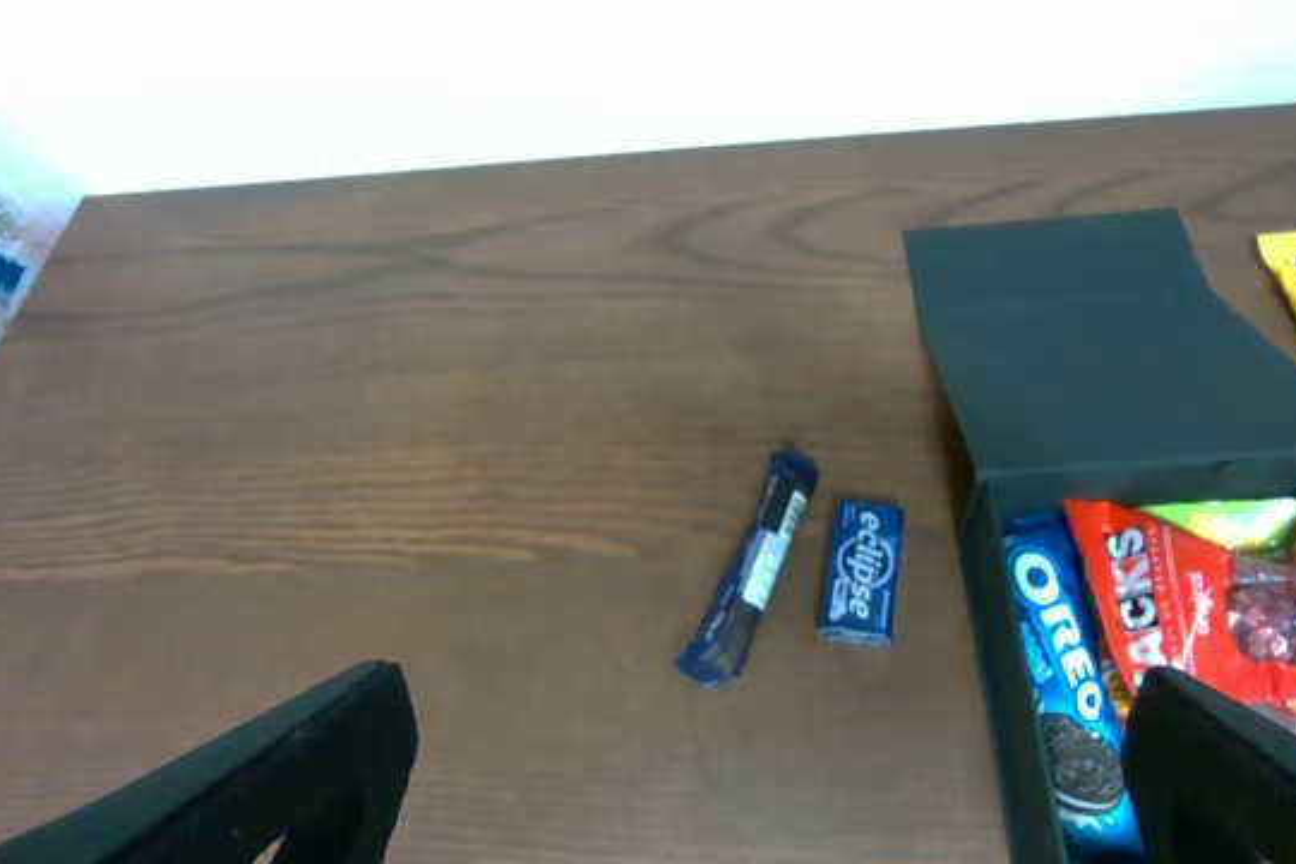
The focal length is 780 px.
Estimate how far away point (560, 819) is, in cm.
40.2
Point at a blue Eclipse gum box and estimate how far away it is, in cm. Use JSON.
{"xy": [870, 519], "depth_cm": 44.5}
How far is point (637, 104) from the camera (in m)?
0.63
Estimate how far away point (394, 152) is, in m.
0.66
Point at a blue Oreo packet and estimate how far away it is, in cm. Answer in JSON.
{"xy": [1078, 721], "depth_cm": 36.5}
